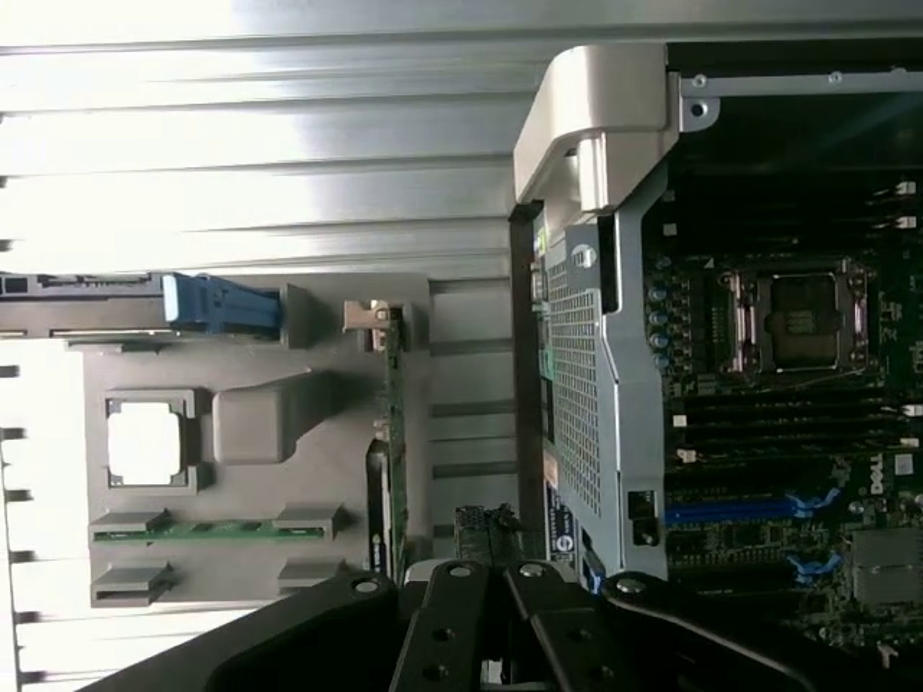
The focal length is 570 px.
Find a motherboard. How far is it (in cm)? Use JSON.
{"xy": [783, 281], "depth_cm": 35.1}
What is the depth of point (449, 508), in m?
0.371
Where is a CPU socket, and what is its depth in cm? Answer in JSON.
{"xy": [799, 310], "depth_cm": 35.1}
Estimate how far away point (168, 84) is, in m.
0.360
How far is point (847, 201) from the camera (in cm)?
35.0
